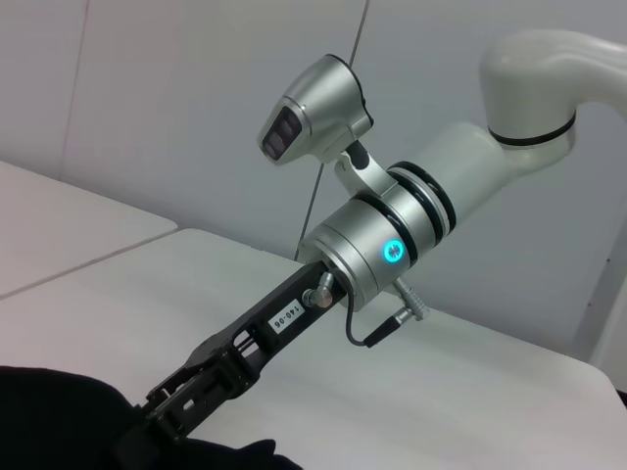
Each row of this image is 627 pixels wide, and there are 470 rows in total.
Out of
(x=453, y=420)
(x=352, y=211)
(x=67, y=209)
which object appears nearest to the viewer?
(x=352, y=211)

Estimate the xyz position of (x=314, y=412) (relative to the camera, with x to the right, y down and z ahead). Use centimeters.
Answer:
(0.6, 13.6, 46.7)

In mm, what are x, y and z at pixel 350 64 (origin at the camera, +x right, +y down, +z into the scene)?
(57, -229, 786)

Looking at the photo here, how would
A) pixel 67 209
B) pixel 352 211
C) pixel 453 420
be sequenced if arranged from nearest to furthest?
pixel 352 211
pixel 453 420
pixel 67 209

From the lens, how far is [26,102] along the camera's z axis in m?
0.874

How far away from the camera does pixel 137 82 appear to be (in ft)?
2.758

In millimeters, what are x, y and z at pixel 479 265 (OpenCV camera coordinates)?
(234, 37, 810)

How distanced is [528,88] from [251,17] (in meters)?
0.504

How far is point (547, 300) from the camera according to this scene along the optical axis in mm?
804

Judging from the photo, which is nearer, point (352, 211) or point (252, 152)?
point (352, 211)

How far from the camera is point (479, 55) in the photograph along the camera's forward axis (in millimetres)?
756

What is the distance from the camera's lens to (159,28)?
81.9 centimetres

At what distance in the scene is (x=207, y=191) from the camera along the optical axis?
2.818 ft

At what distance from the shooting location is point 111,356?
0.466 m

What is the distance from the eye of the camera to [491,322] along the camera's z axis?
2.694 feet

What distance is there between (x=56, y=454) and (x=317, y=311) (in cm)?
16.6

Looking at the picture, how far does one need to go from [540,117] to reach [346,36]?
438 mm

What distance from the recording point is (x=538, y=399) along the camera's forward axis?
1.975ft

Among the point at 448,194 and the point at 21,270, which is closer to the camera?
the point at 448,194

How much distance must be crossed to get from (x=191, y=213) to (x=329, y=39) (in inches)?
12.26

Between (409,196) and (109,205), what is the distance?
558 millimetres

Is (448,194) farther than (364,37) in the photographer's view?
No

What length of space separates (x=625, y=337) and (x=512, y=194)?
23.6 centimetres
